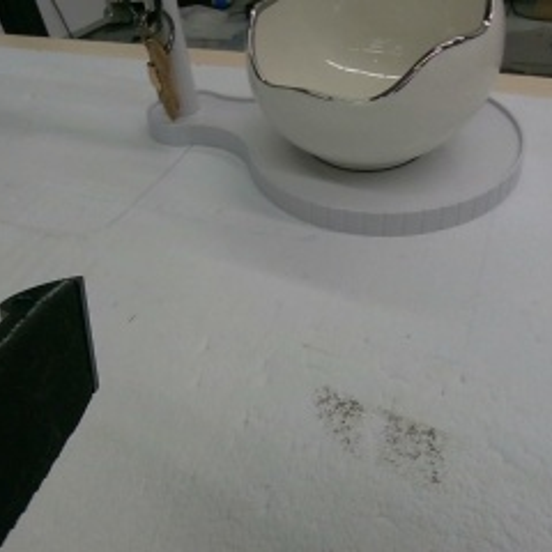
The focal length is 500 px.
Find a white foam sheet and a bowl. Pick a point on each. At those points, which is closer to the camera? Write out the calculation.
White foam sheet: at (332, 410), depth: about 19.5 cm
Bowl: at (376, 70), depth: about 31.2 cm
Compare the depths: 19.5 < 31.2
Answer: white foam sheet
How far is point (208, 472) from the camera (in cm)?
18.1
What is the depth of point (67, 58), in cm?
50.2
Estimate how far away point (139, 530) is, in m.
0.169
